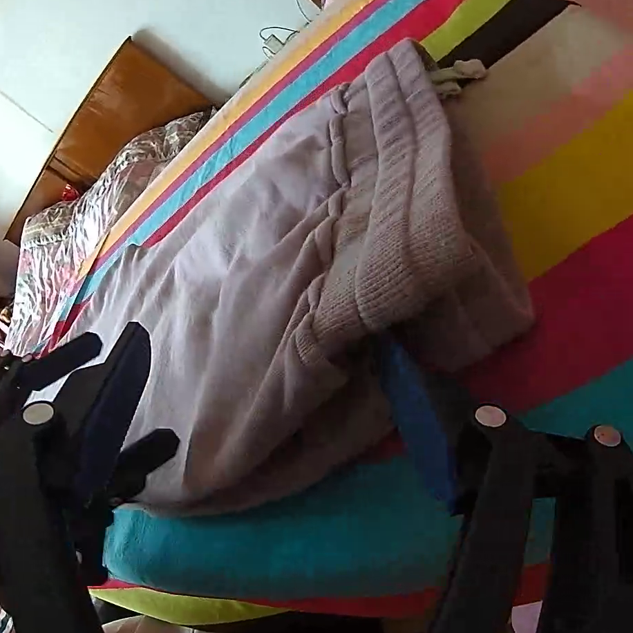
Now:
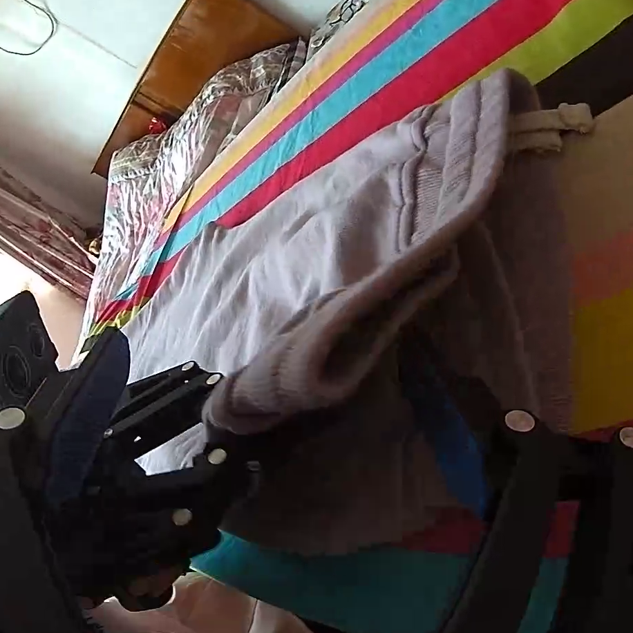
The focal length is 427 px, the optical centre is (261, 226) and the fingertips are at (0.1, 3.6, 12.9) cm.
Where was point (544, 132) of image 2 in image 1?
[446, 82]
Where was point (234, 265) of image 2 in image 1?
[156, 272]
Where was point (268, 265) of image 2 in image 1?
[195, 250]
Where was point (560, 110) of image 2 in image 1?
[456, 66]
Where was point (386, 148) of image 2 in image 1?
[308, 121]
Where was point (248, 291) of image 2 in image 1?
[174, 281]
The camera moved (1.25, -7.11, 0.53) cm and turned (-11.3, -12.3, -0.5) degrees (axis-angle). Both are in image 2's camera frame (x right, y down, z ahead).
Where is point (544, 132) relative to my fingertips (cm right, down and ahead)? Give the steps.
In image 1: (446, 82)
Lens distortion: large, but it mostly cancels out here
With the camera's turn undone = (446, 82) rotated by (11.3, 12.3, 0.5) degrees = (598, -47)
Disparity in y = -47 - 132 = -179 px
Pixels from centre = -47 - 226 = -273 px
Depth = (focal length * move down - pixels from centre * move ahead) / disparity = (427 * (-7.11) - (-273) * 0.53) / (-179) = (-3035.97 - (-144.69)) / (-179) = -2891.28 / (-179) = 16.2 cm
Right of the camera ≈ 13.1 cm
Down from the camera ≈ -4.3 cm
From the fingertips = (right, down, depth) - fingertips = (13.1, -4.3, 16.2) - (0.1, 3.6, 12.9) = (13.0, -7.9, 3.3) cm
Is that point where the fingertips would close? no
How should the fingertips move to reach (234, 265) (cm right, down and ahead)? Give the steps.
In image 1: (156, 272)
Lens distortion: small
With the camera's turn undone = (156, 272) rotated by (11.3, 12.3, 0.5) degrees = (250, 187)
Disparity in y = 187 - 265 = -78 px
Pixels from centre = 187 - 226 = -39 px
Depth = (focal length * move down - pixels from centre * move ahead) / disparity = (427 * (-7.11) - (-39) * 0.53) / (-78) = (-3035.97 - (-20.67)) / (-78) = -3015.3 / (-78) = 38.7 cm
Right of the camera = (x - centre x) * depth / focal length = (234 - 261) * 38.7 / 427 = -2.4 cm
Down from the camera = (y - centre y) * depth / focal length = (265 - 226) * 38.7 / 427 = 3.5 cm
From the fingertips = (right, down, depth) - fingertips = (-2.4, 3.5, 38.7) - (0.1, 3.6, 12.9) = (-2.5, -0.1, 25.8) cm
Is that point where the fingertips would close? no
